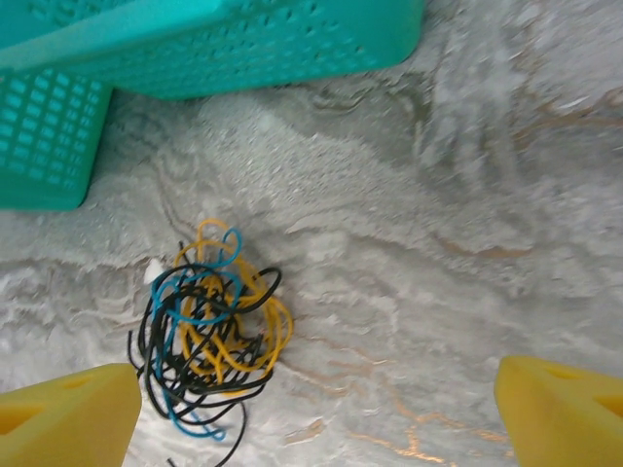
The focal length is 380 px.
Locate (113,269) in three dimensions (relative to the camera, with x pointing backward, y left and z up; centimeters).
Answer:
(-28.4, 15.0, -2.6)

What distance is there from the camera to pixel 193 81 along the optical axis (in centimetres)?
23.0

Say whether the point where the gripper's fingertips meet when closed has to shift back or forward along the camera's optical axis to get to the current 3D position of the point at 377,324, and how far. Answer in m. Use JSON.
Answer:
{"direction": "forward", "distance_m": 0.084}

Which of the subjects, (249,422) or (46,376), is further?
(46,376)

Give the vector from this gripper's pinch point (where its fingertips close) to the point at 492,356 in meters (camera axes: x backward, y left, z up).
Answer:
(-0.058, -0.071, -0.014)

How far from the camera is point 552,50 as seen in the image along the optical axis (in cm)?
16.3

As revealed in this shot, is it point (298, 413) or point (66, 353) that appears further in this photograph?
point (66, 353)

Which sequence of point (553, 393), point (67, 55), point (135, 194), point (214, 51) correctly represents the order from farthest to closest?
1. point (135, 194)
2. point (214, 51)
3. point (67, 55)
4. point (553, 393)

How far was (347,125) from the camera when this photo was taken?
0.207 m

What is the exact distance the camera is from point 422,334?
0.166 m

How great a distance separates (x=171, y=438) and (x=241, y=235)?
127 millimetres

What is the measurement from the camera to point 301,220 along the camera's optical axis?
21.0 cm

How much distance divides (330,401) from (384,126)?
0.139m

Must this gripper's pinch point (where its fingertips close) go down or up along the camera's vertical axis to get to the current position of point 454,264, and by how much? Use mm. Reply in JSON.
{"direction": "up", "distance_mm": 22}

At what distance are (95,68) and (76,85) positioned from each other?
107 mm

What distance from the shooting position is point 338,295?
0.623ft

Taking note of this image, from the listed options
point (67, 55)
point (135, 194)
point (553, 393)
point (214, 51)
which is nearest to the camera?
point (553, 393)

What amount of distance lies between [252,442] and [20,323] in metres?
0.268

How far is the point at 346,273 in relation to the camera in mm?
190

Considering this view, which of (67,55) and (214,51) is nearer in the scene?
(67,55)

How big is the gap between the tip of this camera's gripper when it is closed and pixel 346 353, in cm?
9.2

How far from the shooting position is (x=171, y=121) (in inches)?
11.21

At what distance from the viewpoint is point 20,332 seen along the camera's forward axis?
331 mm

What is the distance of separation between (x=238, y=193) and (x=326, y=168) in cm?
6.2

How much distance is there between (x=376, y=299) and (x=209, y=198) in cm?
13.1

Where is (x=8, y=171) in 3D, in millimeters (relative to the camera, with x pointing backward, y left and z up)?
(-258, 208, 43)

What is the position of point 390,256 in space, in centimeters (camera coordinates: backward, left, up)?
(-18.0, -3.7, -1.1)
